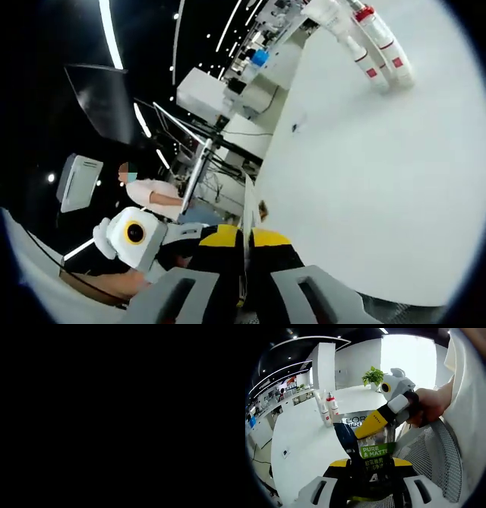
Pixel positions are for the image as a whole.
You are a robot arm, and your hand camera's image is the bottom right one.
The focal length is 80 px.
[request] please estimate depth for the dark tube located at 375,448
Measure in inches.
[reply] 4.2 inches.
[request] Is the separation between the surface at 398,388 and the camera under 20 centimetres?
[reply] Yes.
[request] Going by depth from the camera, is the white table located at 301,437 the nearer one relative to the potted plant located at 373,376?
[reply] Yes.
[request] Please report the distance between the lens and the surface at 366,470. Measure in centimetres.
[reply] 9.9 centimetres.
